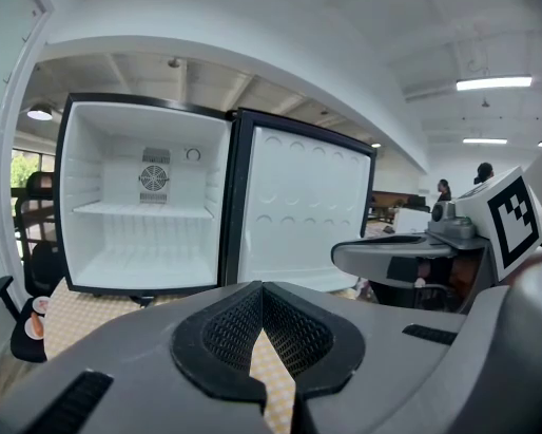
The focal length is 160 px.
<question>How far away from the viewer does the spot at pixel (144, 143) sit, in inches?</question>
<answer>15.1 in.</answer>
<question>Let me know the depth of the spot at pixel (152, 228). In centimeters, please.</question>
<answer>45.3 cm.</answer>
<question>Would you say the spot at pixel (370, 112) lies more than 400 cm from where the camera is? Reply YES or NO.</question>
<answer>NO.</answer>
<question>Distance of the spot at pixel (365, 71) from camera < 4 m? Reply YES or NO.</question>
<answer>YES.</answer>
